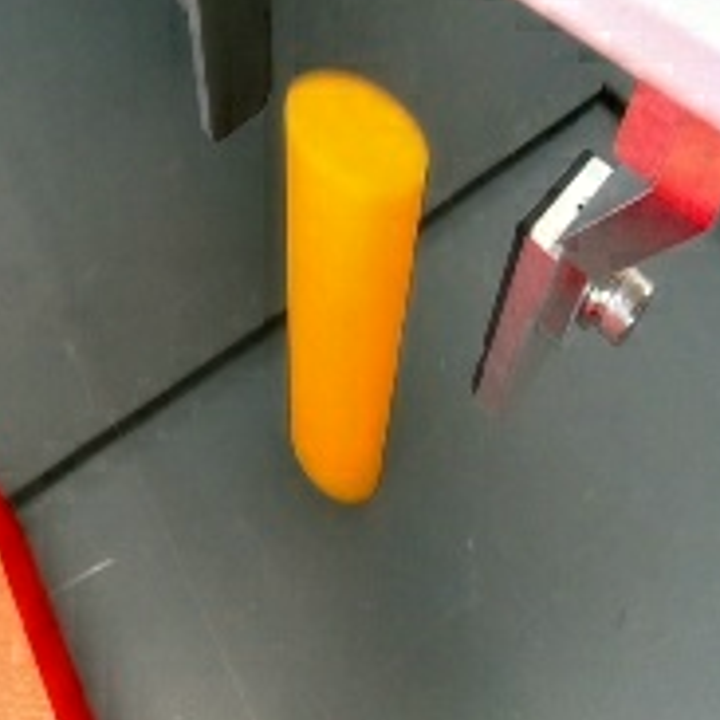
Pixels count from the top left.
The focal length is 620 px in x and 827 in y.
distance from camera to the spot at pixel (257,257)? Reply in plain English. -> 217 millimetres or so.
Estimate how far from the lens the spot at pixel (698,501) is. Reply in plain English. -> Roughly 211 millimetres from the viewpoint.
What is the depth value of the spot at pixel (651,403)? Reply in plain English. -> Its depth is about 228 millimetres.
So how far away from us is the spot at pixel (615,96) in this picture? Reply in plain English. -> I'd estimate 303 millimetres.
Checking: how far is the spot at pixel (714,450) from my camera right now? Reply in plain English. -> Roughly 221 millimetres from the viewpoint.
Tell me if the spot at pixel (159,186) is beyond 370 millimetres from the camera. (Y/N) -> N
